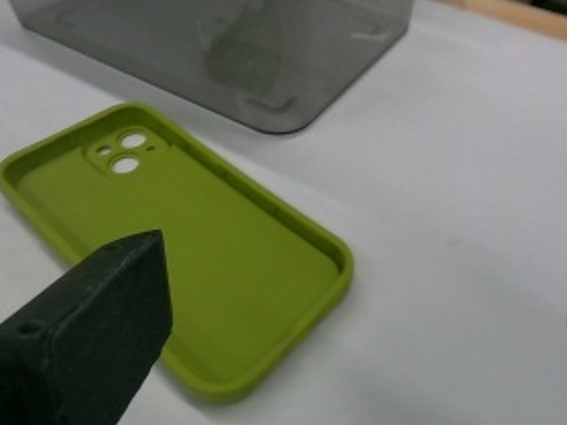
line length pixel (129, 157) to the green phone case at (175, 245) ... 6.1cm
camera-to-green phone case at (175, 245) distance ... 18.9cm
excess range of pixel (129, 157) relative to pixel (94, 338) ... 15.6cm
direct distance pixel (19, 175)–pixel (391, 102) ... 19.1cm
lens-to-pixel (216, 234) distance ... 19.1cm
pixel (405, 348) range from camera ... 15.4cm
